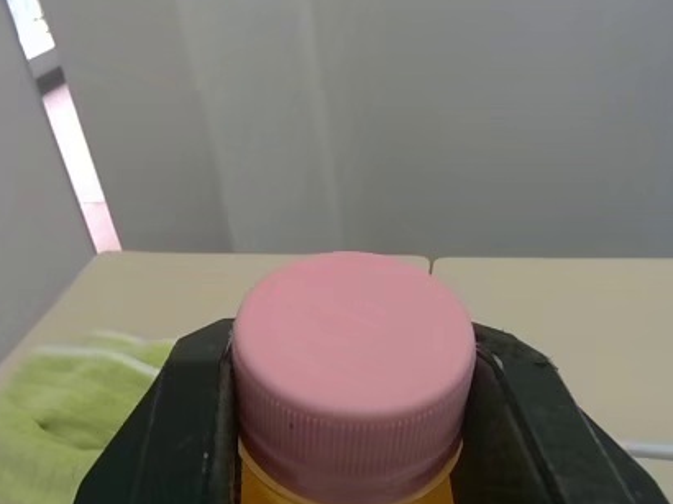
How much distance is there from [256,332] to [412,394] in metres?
0.02

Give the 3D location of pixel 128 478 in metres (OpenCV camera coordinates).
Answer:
(-0.021, 0.023, 0.062)

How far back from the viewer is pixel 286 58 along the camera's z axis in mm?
927

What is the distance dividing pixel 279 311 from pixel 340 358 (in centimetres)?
1.1

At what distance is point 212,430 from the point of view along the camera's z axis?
2.57 inches

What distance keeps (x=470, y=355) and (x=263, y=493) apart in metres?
0.03

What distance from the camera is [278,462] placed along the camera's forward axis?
77 millimetres

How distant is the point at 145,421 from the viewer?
6.7cm

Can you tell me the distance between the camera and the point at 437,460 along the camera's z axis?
0.08m

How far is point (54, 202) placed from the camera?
0.79 m

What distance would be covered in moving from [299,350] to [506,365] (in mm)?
24

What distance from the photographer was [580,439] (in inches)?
2.63

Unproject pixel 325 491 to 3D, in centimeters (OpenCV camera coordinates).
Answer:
(-0.1, 2.9, 7.7)

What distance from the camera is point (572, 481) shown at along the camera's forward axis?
0.206ft

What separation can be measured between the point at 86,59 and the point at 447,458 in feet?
3.14

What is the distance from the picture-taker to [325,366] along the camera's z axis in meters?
0.08

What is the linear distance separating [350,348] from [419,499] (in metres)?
0.02

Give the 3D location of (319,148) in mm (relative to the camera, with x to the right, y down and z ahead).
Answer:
(-27, -159, 1009)
